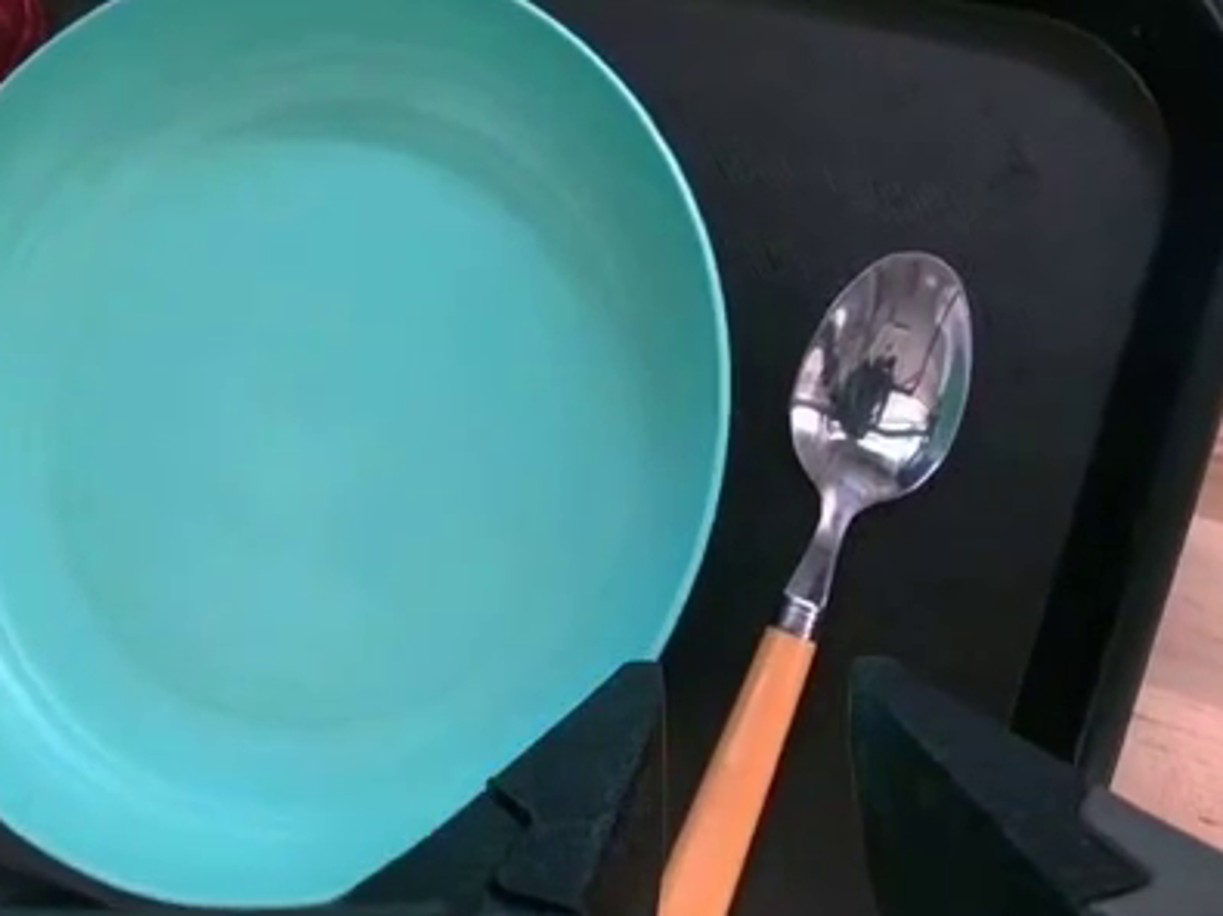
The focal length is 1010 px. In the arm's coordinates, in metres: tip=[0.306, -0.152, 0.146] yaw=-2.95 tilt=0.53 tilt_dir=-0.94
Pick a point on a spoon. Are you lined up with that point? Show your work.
Spoon: at (825, 527)
Where the gripper would land: (858, 672)
Gap right in the image ≈ -0.007 m
Gap up in the image ≈ 0.037 m
Image right, in the arm's axes = (cos(yaw), sin(yaw)) = (cos(-2.95), sin(-2.95)) = (-0.982, -0.190)
Image up, in the arm's axes = (-sin(yaw), cos(yaw)) = (0.190, -0.982)
Move = gap right * image right + gap up * image up = -0.007 * (-0.982, -0.190) + 0.037 * (0.190, -0.982) = (0.014, -0.035) m
New position = tip + move = (0.306, -0.152) + (0.014, -0.035) = (0.320, -0.187) m
Length of the move = sqrt(0.014^2 + (-0.035)^2) = 0.038 m
Lined up (within 0.02 m)? 0.038 >= 0.02, so no
